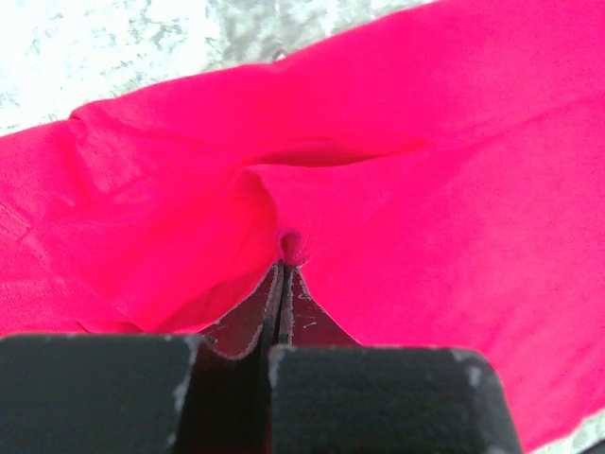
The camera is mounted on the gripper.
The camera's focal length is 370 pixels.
Given the surface at (214, 270) and the surface at (235, 333), the farther one from the lens is the surface at (214, 270).
Between the surface at (585, 376) and the surface at (426, 336), the greater distance from the camera belongs to the surface at (585, 376).
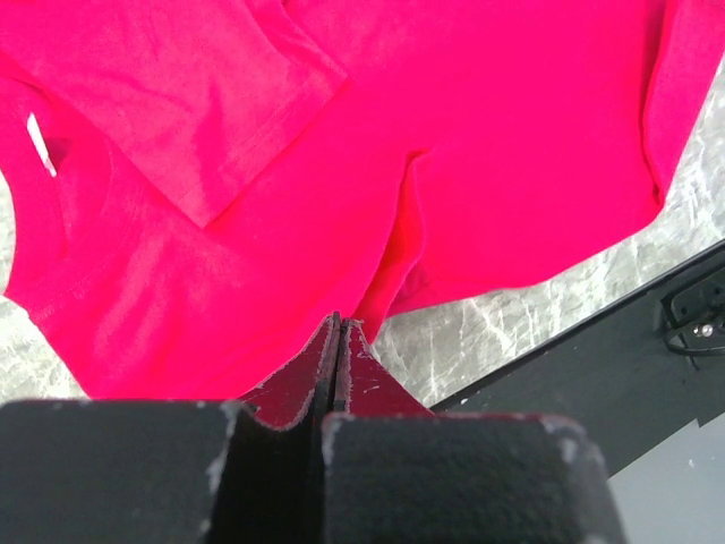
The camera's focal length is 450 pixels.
Given the surface at (692, 347) and the surface at (282, 194), the farther one from the lens is the surface at (692, 347).
